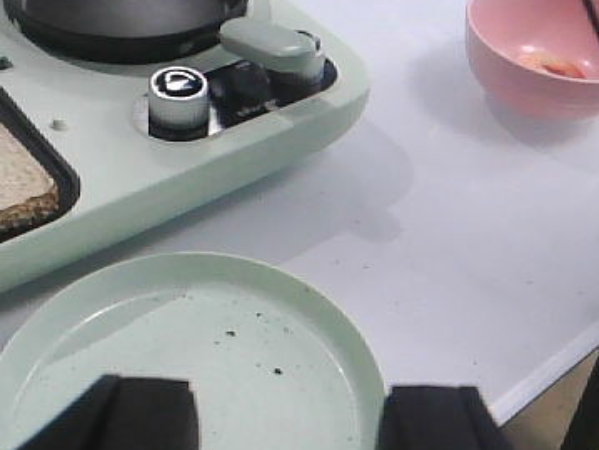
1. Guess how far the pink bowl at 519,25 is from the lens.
Looks like 61.1 centimetres.
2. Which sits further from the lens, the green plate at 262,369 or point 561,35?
point 561,35
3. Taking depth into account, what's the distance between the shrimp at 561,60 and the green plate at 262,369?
Somewhere around 34.9 centimetres.
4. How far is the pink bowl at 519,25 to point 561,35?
3.5 centimetres
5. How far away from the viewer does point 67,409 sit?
Point 67,409 sits about 10.1 centimetres away.
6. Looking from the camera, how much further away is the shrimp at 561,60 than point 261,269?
Around 17.1 centimetres, I think.
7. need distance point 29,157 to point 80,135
Roughly 3.9 centimetres.
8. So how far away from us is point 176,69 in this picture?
Approximately 45.7 centimetres.
